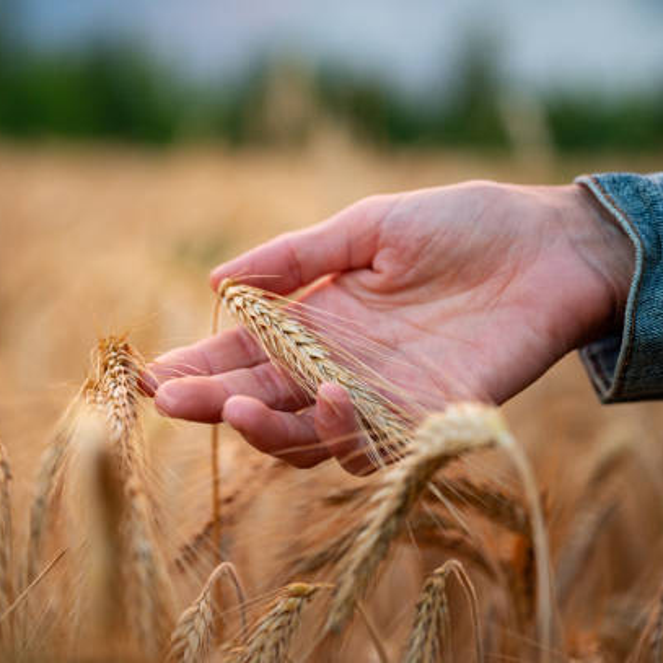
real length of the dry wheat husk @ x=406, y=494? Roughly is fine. 3 in.
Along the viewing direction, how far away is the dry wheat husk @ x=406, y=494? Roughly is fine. 9 in.
